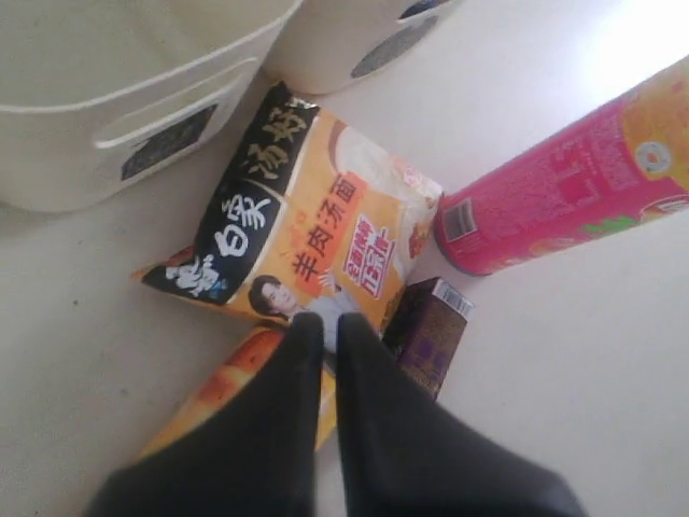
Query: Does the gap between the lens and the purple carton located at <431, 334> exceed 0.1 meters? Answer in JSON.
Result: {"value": true}
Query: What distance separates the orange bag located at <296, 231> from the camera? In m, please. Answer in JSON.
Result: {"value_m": 0.290}
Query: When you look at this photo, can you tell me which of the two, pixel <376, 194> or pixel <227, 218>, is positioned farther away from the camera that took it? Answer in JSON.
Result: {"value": "pixel <376, 194>"}
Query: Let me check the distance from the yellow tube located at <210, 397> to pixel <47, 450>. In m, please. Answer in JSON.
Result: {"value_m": 0.088}
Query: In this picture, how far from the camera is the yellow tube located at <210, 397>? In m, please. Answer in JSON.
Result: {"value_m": 0.268}
